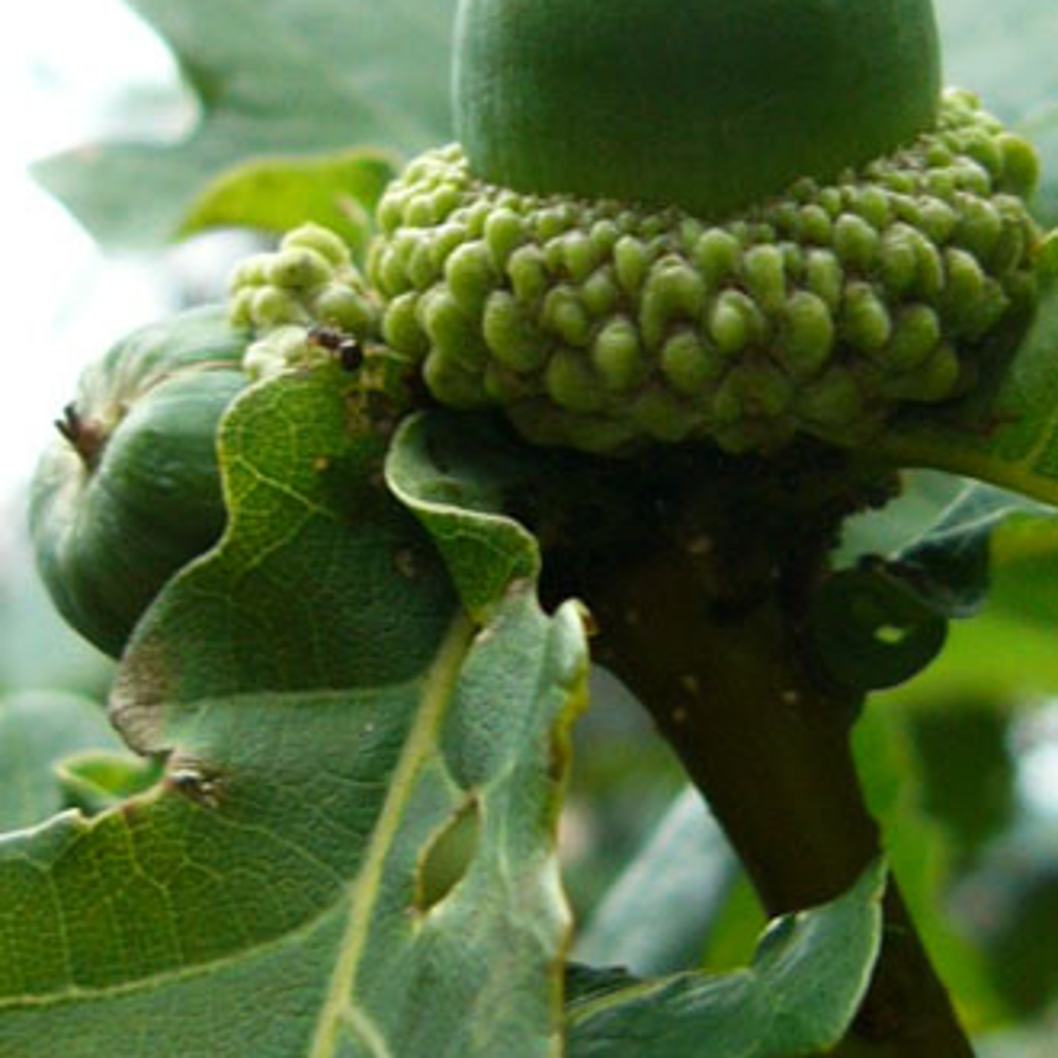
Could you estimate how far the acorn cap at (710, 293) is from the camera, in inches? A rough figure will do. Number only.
5

